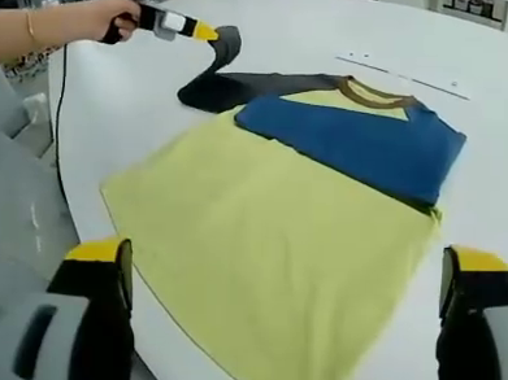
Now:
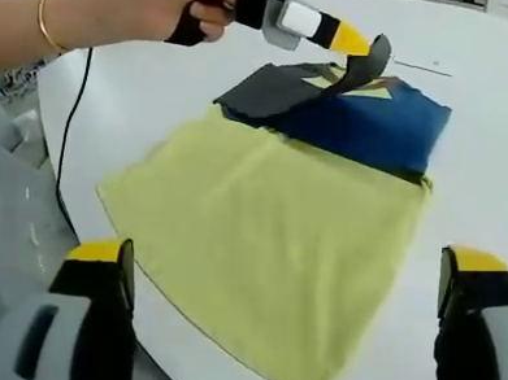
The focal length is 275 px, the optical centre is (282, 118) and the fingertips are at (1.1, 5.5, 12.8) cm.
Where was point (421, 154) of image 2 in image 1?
[433, 183]
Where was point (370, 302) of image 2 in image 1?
[369, 332]
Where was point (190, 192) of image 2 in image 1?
[194, 200]
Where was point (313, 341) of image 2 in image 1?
[307, 367]
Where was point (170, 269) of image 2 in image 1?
[170, 279]
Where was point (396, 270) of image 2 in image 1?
[397, 300]
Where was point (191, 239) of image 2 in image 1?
[193, 250]
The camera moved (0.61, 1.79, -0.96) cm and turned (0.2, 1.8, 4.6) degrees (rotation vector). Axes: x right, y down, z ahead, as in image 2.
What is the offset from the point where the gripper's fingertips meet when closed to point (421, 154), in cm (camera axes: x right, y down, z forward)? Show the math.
Same point in image 1: (433, 183)
Lens distortion: too large to triangulate
Estimated depth ~ 28.6 cm
Right of the camera ~ 16.0 cm
Down from the camera ~ 4.2 cm
Offset = (right, down, depth) - fingertips = (16.0, 4.2, 28.6) - (1.1, 5.5, 12.8) = (14.9, -1.3, 15.8) cm
Would the fingertips close on that exact spot? no
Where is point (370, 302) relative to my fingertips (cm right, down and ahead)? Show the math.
Same point in image 1: (369, 332)
Lens distortion: too large to triangulate
Estimated depth ~ 17.4 cm
Right of the camera ~ 7.0 cm
Down from the camera ~ 14.7 cm
Offset = (right, down, depth) - fingertips = (7.0, 14.7, 17.4) - (1.1, 5.5, 12.8) = (5.9, 9.2, 4.6) cm
Would the fingertips close on that exact spot? no
